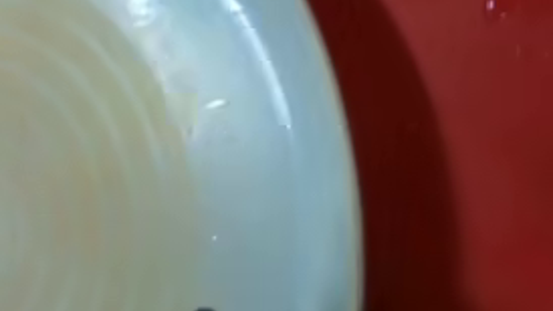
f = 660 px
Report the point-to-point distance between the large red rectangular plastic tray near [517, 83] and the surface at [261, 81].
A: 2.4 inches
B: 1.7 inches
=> B: 1.7 inches
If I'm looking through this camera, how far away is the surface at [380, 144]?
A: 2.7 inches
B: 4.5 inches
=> B: 4.5 inches
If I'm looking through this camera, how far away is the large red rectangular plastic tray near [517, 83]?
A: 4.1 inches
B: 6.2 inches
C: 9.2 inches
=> A: 4.1 inches
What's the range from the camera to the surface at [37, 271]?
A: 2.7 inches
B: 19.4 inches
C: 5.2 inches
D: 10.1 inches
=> C: 5.2 inches
